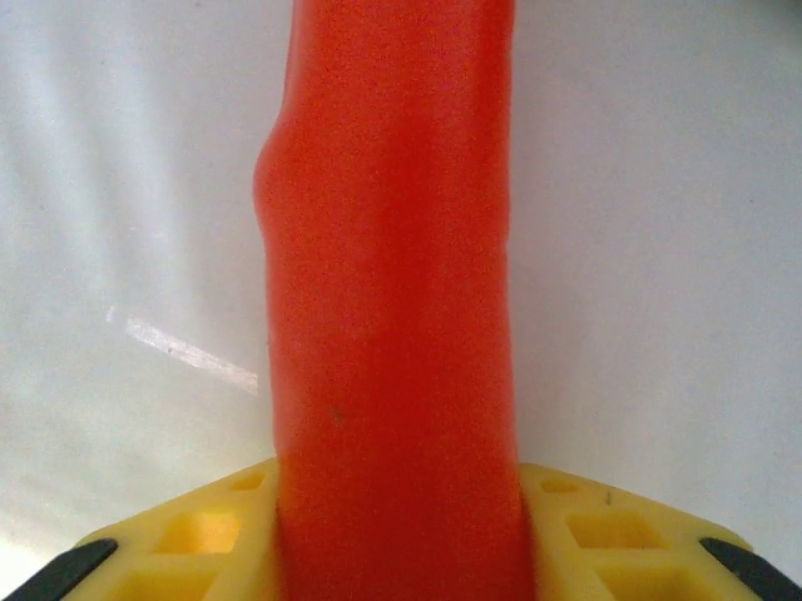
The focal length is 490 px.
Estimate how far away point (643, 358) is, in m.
0.084
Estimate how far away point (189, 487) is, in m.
0.100
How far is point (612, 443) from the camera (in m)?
0.090
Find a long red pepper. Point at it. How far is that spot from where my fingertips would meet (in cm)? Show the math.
Where the fingertips would meet: pixel (408, 486), depth ~ 9.3 cm
Long red pepper: pixel (382, 188), depth ~ 6.2 cm
Ahead = object depth - fingertip depth = 6.2 - 9.3 = -3.1 cm
Right of the fingertips ~ -0.4 cm
Down from the fingertips ~ -5.0 cm
Total distance = sqrt(ahead**2 + right**2 + down**2) = sqrt((-3.1)**2 + (-0.4)**2 + (-5.0)**2) = 5.9 cm
